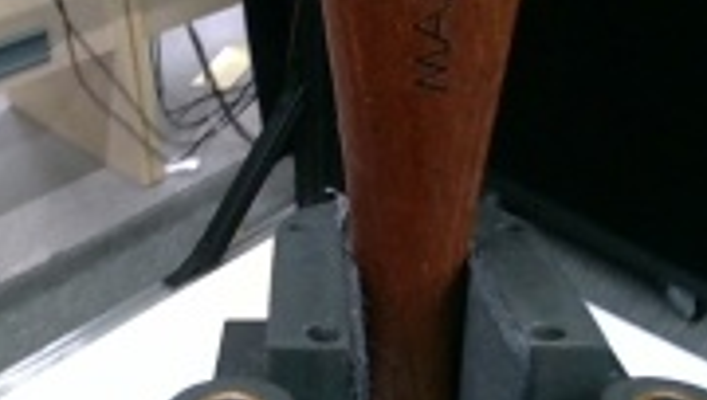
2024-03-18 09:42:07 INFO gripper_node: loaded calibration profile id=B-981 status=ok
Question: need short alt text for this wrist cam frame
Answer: A reddish-brown tapered object with dark lettering sits between two grey gripper jaws.

Question: In terms of depth, which comes first from the camera: the spot at pixel [45, 378] or the brown handle at [422, 52]?
Answer: The brown handle at [422, 52].

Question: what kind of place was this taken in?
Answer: It looks like an indoor workspace, with a grey floor, loose cables and light wood furniture in the background.

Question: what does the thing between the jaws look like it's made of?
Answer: It looks like wood with a reddish-brown finish.

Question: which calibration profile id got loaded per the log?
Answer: B-981

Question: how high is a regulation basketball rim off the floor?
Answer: 10 feet (about 3.05 m)

